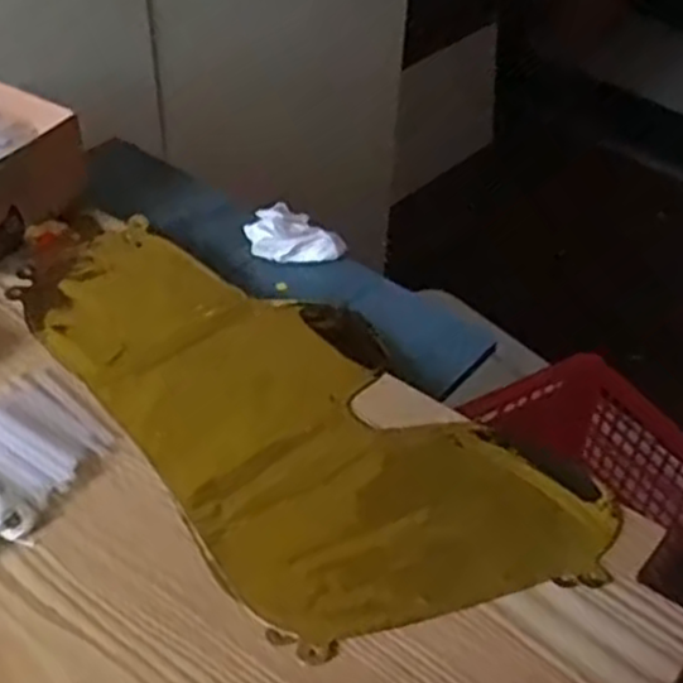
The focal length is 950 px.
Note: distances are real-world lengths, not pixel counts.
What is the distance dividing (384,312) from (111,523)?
289 millimetres

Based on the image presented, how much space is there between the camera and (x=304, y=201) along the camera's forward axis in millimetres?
1710

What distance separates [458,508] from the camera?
20.66 inches

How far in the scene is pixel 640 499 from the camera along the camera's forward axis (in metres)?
1.01

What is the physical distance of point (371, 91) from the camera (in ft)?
5.17

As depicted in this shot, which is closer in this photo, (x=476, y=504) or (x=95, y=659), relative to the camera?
(x=95, y=659)

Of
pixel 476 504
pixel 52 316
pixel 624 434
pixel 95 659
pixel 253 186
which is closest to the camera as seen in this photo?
pixel 95 659

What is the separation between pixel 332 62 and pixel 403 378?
3.407ft

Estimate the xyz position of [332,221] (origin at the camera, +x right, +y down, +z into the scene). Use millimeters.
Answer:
(-16, -215, 1720)

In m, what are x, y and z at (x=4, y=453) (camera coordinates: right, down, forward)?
(-0.194, 0.065, 0.543)

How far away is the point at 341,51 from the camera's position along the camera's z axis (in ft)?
5.12

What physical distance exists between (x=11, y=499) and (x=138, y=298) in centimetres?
18.9

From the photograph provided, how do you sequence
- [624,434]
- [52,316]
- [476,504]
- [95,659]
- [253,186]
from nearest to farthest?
[95,659]
[476,504]
[52,316]
[624,434]
[253,186]

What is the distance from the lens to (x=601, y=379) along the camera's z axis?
1.00 meters

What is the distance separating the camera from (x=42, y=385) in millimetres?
601

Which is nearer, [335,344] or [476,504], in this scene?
[476,504]

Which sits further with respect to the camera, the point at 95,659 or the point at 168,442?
the point at 168,442

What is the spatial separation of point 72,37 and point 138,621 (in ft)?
2.45

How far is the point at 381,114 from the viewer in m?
1.59

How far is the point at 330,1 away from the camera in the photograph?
4.855 ft

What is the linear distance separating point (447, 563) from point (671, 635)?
0.394 ft

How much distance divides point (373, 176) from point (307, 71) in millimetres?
203

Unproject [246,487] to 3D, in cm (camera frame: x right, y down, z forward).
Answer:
(-5.4, 8.4, 53.9)
